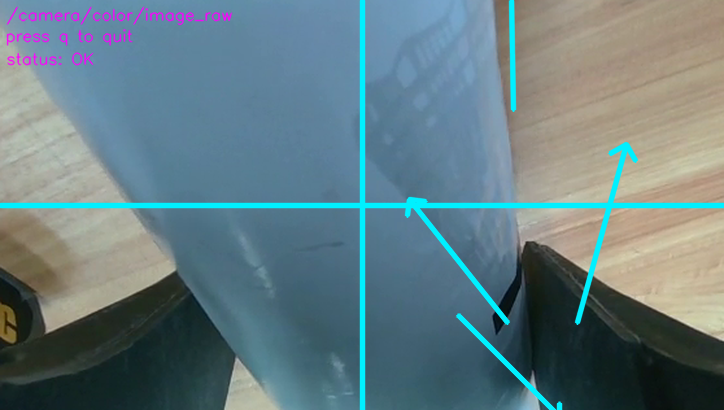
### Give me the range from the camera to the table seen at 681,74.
roughly 13.5 centimetres

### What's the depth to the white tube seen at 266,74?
roughly 7.3 centimetres

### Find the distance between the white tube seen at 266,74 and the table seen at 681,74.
roughly 11.3 centimetres

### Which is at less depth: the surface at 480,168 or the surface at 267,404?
the surface at 480,168

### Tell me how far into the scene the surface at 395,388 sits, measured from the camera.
roughly 11.1 centimetres

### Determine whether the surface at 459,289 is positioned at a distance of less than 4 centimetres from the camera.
no

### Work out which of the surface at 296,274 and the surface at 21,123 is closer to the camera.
the surface at 296,274

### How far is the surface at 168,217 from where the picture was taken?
roughly 8.9 centimetres

